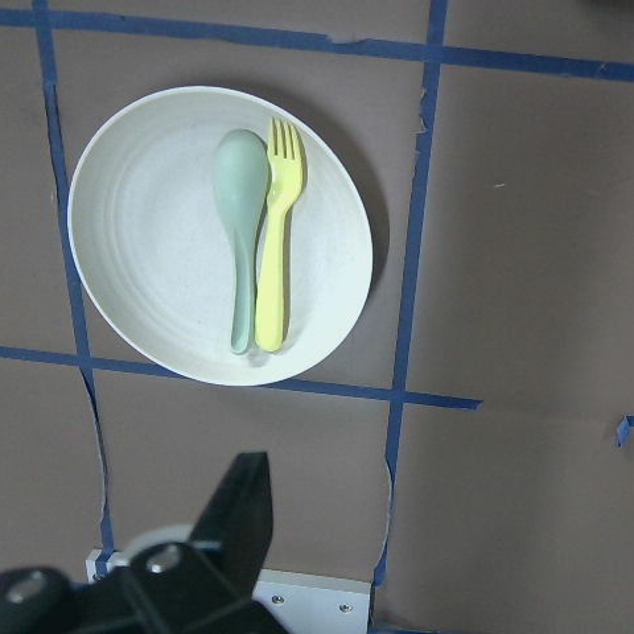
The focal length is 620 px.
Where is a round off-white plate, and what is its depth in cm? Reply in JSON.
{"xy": [148, 266], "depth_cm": 42.7}
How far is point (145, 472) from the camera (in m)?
0.507
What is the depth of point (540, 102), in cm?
37.4
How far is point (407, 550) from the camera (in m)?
0.521
